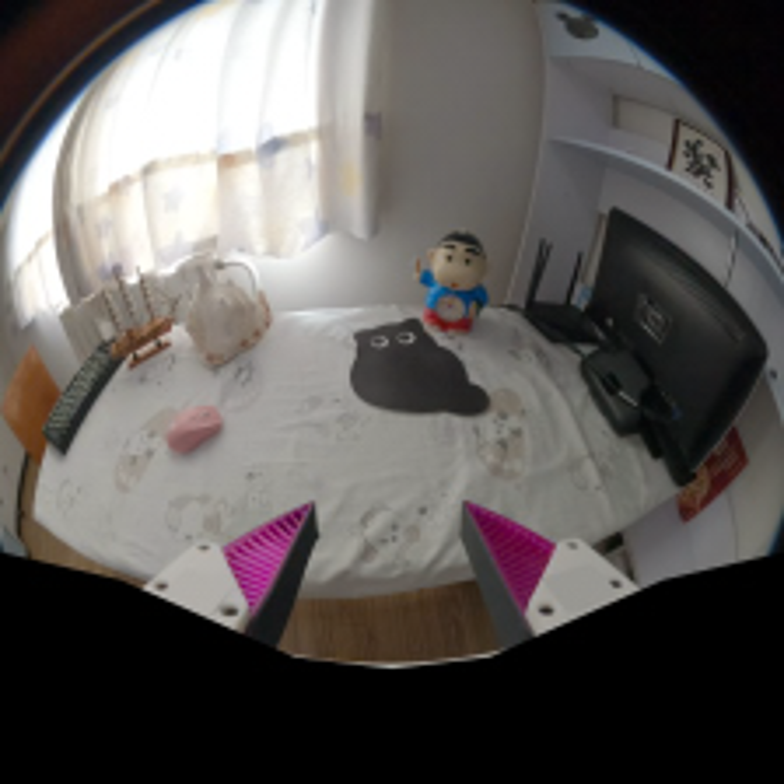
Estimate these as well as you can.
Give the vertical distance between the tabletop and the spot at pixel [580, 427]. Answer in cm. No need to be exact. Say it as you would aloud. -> zero centimetres
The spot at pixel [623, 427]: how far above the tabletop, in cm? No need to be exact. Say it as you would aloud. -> two centimetres
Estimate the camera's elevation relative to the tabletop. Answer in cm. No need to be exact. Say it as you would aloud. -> thirty-four centimetres
